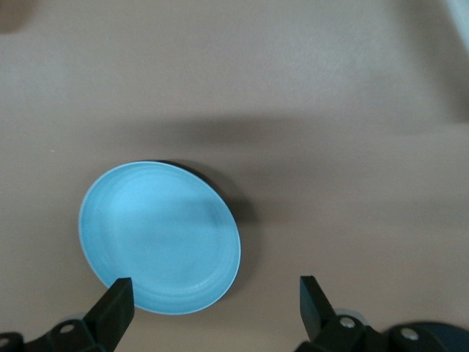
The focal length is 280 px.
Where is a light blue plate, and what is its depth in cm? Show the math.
Position in the image: (155, 226)
Opposite edges: (89, 189), (231, 284)
Size in the image = sqrt((231 - 89)^2 + (284 - 189)^2) = 171 px
True size ≈ 20.7 cm
Depth = focal length * true size / size in the image = 280 * 20.7 / 171 = 33.9 cm
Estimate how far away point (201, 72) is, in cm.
29.5
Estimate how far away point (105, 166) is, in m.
0.34
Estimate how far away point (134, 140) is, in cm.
32.9
